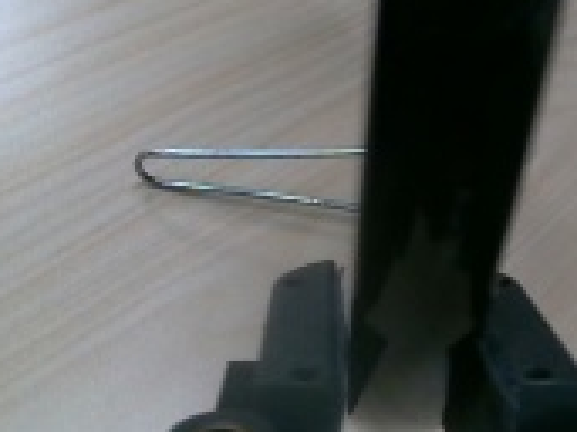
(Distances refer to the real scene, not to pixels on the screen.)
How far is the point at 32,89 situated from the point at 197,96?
0.051m

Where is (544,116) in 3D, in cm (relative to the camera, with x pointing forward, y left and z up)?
(26.5, -9.3, 3.6)

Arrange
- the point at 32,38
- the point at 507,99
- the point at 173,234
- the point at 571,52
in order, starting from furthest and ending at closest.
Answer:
the point at 571,52 > the point at 32,38 > the point at 173,234 > the point at 507,99

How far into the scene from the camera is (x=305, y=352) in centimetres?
8.4

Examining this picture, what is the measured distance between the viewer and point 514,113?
0.067m

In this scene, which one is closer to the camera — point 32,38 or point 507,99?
point 507,99

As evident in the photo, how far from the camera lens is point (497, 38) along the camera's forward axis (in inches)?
2.51

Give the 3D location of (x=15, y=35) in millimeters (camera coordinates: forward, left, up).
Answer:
(248, 89, 58)

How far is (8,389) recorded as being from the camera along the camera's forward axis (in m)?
0.173

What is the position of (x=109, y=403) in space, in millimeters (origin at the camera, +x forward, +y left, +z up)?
(174, 43, -45)

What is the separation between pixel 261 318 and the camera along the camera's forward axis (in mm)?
195

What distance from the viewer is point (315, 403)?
0.252 feet

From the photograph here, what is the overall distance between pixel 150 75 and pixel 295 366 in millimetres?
182

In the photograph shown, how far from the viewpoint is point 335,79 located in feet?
0.852

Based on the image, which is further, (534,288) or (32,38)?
(32,38)

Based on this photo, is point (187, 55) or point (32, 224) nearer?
point (32, 224)

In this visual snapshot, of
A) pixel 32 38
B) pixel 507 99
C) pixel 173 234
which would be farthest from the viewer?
pixel 32 38

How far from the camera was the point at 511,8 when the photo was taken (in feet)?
0.205

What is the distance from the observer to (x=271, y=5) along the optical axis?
0.918ft

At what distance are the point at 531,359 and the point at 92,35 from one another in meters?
0.211

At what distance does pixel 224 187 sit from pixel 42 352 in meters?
0.072
